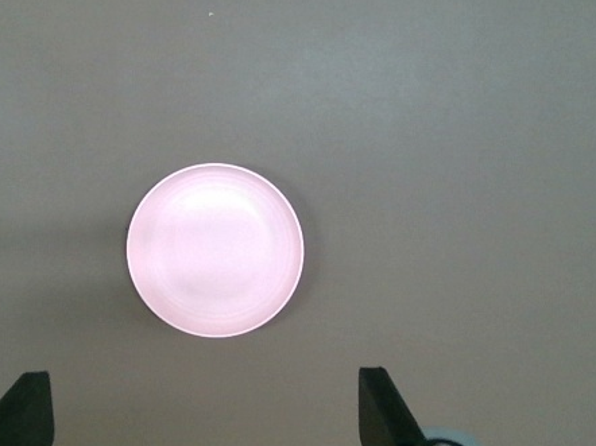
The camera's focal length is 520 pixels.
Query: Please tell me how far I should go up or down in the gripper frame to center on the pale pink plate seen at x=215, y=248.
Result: 56 millimeters down
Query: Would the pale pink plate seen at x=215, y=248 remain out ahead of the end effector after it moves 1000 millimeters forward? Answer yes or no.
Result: no
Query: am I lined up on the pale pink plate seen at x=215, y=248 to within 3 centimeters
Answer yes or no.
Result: no
